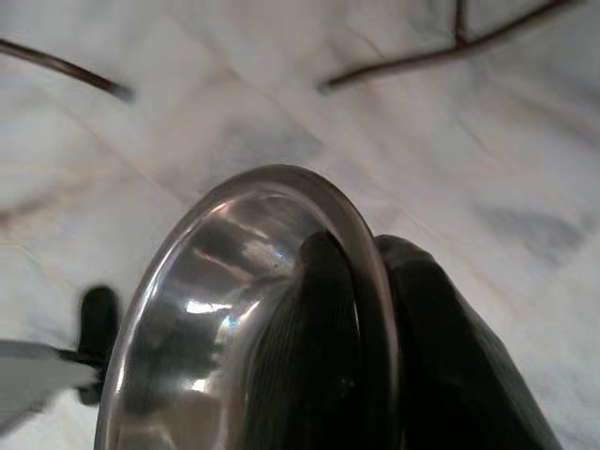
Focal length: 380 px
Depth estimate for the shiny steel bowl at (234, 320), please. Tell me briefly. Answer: The shiny steel bowl at (234, 320) sits about 6.2 inches away.
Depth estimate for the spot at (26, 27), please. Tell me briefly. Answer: The spot at (26, 27) sits about 31.9 inches away.
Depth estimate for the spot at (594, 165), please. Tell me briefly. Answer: The spot at (594, 165) sits about 28.4 inches away.
